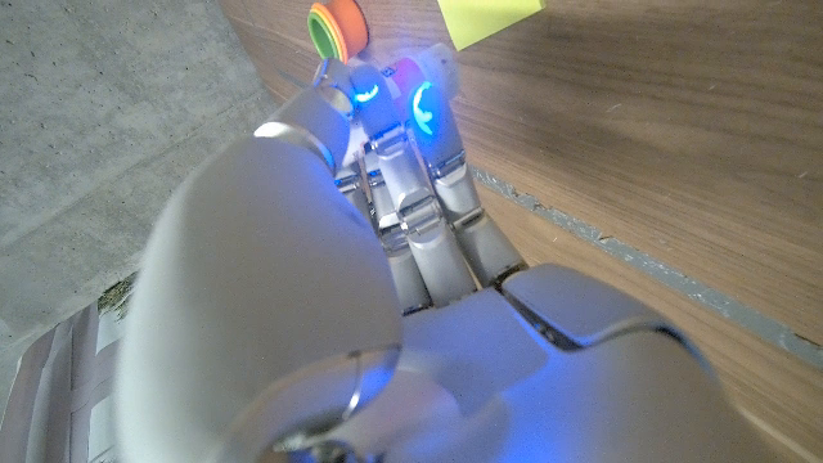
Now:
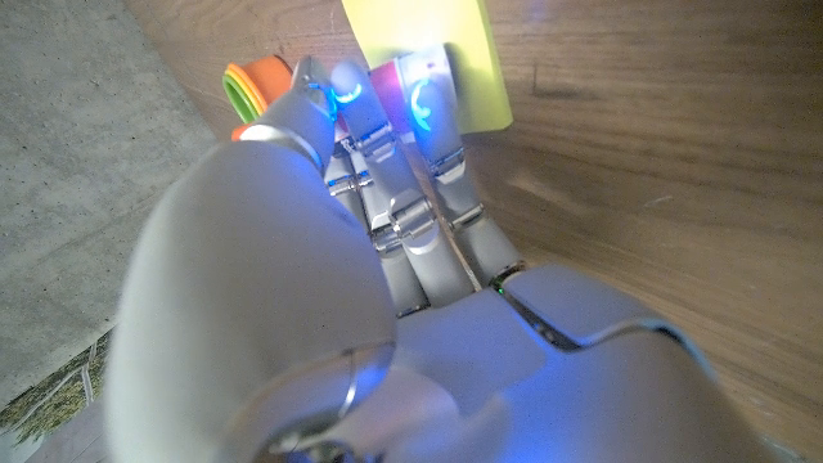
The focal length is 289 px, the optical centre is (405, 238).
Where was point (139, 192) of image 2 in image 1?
[192, 120]
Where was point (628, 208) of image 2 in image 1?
[601, 116]
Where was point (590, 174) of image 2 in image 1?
[581, 93]
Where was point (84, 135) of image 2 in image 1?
[146, 63]
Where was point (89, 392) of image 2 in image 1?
hidden
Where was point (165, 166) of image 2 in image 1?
[213, 98]
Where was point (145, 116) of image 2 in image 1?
[196, 47]
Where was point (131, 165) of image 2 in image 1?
[186, 95]
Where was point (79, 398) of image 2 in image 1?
hidden
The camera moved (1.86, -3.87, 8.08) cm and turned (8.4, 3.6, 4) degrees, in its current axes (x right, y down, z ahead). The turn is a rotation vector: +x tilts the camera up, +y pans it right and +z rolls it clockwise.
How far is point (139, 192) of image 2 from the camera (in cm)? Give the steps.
Same point in image 1: (192, 120)
Lens distortion: small, but non-square pixels can throw off triangulation
Depth by eye ≈ 88.3 cm
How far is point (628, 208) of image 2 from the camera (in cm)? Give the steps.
Same point in image 1: (601, 116)
Lens distortion: small, but non-square pixels can throw off triangulation
Depth by eye ≈ 11.1 cm
